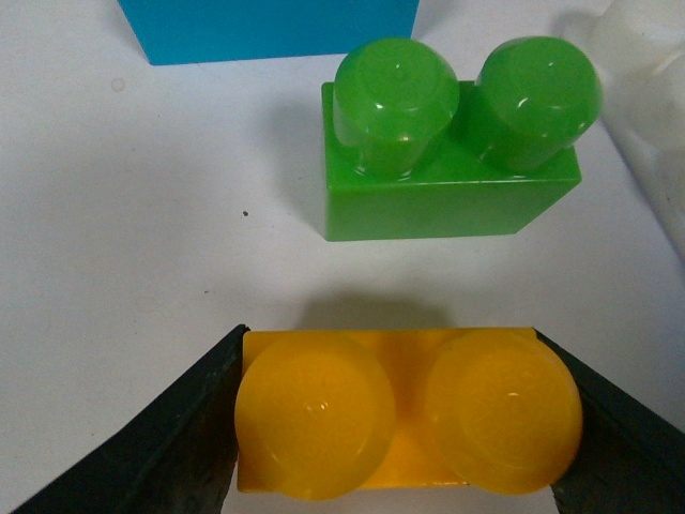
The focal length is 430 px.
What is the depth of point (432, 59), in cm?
8.8
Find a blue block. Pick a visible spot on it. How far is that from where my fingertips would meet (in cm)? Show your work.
Where the fingertips would meet: pixel (384, 341), depth ≈ 10.2 cm
Blue block: pixel (177, 31), depth ≈ 13.9 cm
Ahead = object depth - fingertip depth = 13.9 - 10.2 = 3.7 cm
Right of the fingertips ≈ -6.4 cm
Down from the fingertips ≈ -9.5 cm
Total distance = √(ahead² + right² + down²) = √(3.7² + (-6.4)² + (-9.5)²) = 12.0 cm
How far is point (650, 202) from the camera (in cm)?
14.5
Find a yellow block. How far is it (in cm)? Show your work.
Position in the image: (344, 411)
Opposite edges: (235, 416), (580, 411)
Size in the image = √((580 - 235)² + (416 - 411)²) = 345 px
True size ≈ 5.6 cm
Distance = focal length · true size / size in the image = 430 · 5.6 / 345 = 7.0 cm
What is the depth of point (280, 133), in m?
0.147
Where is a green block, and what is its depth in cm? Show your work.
Position in the image: (412, 171)
Opposite edges: (324, 141), (578, 135)
Size in the image = √((578 - 324)² + (141 - 135)²) = 254 px
True size ≈ 5.6 cm
Distance = focal length · true size / size in the image = 430 · 5.6 / 254 = 9.5 cm
